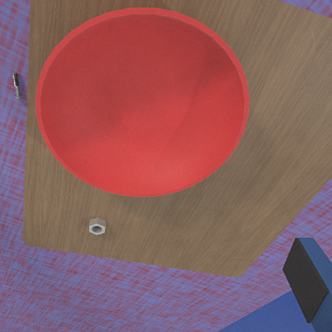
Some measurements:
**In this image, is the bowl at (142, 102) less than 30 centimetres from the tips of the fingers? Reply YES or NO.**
YES

